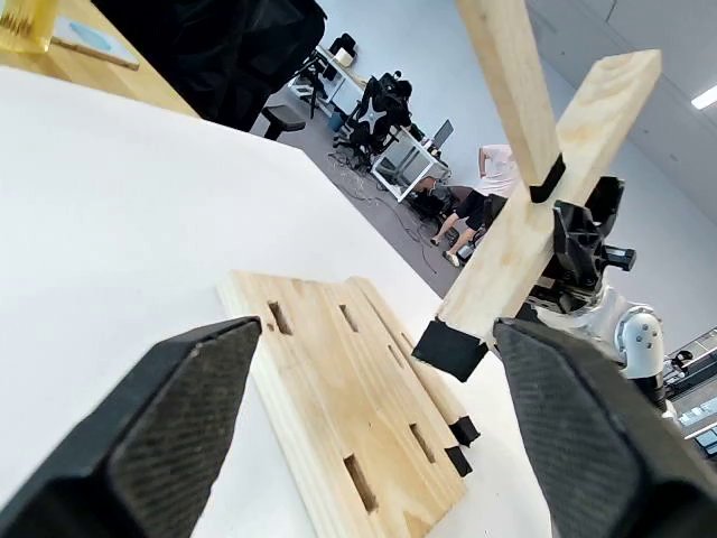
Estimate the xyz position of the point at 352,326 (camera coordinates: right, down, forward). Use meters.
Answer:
(-0.019, 0.032, 0.351)

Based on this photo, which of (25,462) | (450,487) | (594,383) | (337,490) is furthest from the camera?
(450,487)

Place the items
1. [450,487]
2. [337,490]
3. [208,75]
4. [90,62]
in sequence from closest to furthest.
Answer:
[337,490] < [450,487] < [90,62] < [208,75]

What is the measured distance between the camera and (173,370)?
6.1 cm

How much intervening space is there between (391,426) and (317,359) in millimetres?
84

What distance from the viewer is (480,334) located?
0.188 metres

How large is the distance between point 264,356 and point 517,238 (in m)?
0.187

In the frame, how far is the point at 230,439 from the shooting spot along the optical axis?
0.268 feet

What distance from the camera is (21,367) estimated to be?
17.0 centimetres

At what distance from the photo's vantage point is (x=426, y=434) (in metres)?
0.308

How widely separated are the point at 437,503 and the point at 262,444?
140 mm

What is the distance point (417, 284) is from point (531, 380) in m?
0.586

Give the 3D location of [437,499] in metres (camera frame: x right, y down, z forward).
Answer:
(0.051, 0.157, 0.263)

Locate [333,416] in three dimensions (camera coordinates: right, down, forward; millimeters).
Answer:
(-27, 87, 246)

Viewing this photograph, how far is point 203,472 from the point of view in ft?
0.228

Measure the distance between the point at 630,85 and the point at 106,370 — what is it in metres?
0.360

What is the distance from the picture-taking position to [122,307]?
228mm

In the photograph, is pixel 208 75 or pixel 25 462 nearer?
pixel 25 462

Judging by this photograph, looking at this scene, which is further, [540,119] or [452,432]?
[452,432]

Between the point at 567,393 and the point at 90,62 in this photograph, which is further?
the point at 90,62

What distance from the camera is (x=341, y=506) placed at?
0.204 meters

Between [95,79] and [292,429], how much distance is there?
1.603 ft

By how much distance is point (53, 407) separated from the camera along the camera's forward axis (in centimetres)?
16.8
